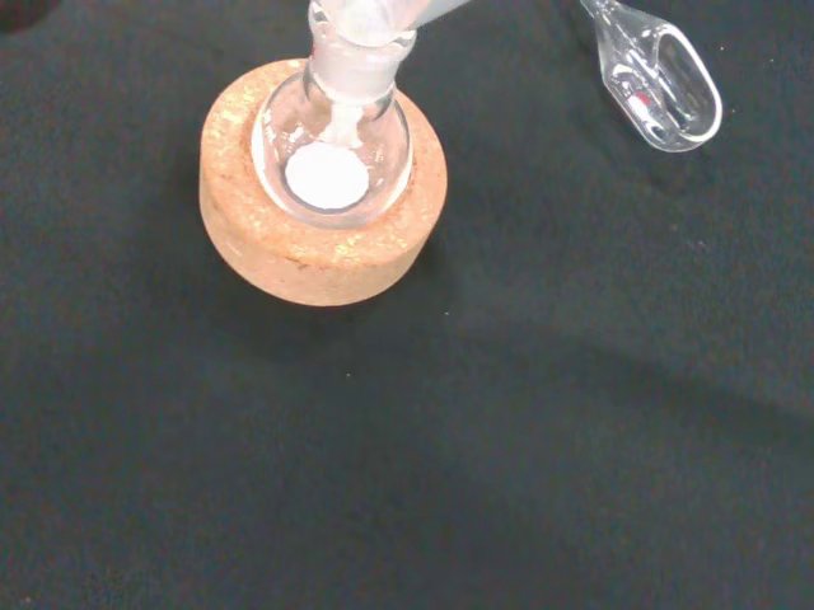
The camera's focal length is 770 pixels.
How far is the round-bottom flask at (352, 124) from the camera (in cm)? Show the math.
True size ≈ 4.5 cm
Edge pixels: (270, 97), (411, 144)
Size in the image = √((411 − 270)² + (144 − 97)²) = 149 px
Distance = focal length × true size ÷ size in the image = 770 × 4.5 ÷ 149 = 23.3 cm
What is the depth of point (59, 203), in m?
0.247
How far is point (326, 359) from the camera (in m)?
0.251
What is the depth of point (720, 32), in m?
0.373
